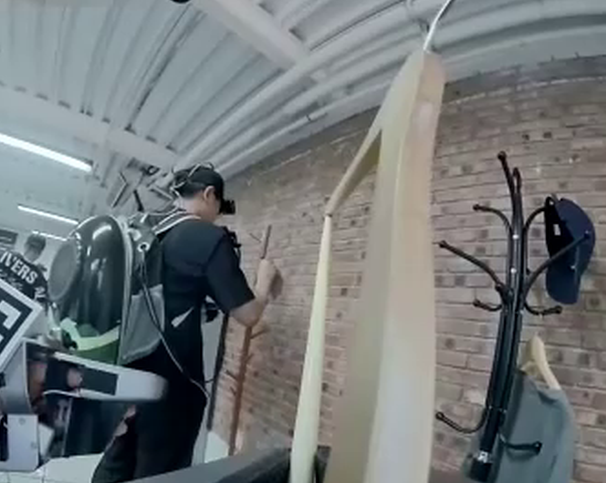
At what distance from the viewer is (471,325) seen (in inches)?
33.48

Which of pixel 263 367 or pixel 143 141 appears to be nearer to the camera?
pixel 263 367

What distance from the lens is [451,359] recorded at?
84.9cm

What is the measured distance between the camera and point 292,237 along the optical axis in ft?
5.574

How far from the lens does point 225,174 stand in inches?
108.33

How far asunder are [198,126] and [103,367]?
2.780 metres

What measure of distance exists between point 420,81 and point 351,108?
68.64 inches

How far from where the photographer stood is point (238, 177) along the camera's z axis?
8.378 feet

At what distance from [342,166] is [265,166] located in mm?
831

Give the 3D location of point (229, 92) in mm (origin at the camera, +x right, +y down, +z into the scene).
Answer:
(-568, -1191, 2114)

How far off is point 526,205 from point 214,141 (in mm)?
2025

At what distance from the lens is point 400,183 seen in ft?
0.292

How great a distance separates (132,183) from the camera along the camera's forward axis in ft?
10.891

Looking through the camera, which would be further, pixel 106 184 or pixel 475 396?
pixel 106 184

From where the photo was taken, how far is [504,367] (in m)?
0.520

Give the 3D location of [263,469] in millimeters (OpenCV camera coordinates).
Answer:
(-14, 77, 72)

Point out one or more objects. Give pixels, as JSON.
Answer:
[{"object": "hanger", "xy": [384, 327]}, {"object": "dark cap", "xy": [581, 236]}]

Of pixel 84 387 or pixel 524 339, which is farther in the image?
pixel 524 339
